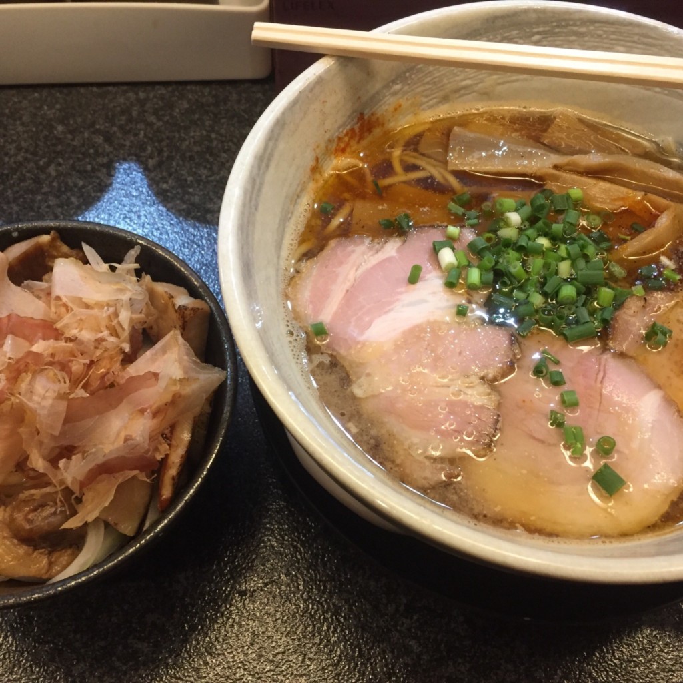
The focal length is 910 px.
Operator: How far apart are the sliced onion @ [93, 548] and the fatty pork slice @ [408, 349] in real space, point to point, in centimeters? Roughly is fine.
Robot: 13 cm
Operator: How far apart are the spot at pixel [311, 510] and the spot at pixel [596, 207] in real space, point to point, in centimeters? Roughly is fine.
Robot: 17 cm
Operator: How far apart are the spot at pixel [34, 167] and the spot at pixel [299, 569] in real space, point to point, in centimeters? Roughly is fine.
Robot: 24 cm
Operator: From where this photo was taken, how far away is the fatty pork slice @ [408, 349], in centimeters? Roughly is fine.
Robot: 33 cm
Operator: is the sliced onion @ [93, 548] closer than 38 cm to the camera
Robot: yep
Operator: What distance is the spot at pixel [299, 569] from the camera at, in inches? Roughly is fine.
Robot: 13 in
